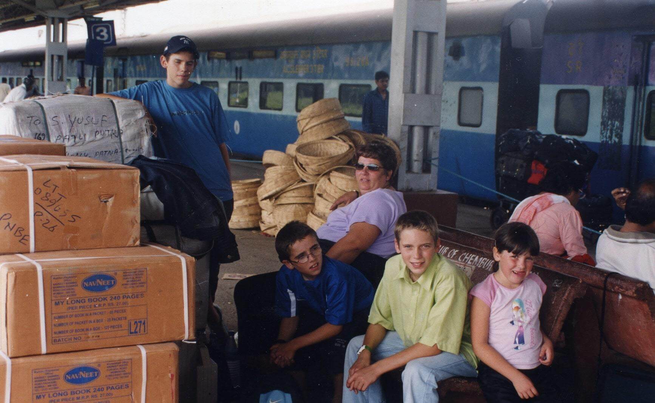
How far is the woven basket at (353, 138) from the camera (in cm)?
779.3
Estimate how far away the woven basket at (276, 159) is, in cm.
839.1
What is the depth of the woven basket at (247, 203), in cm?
844.5
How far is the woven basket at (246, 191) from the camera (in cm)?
843.0
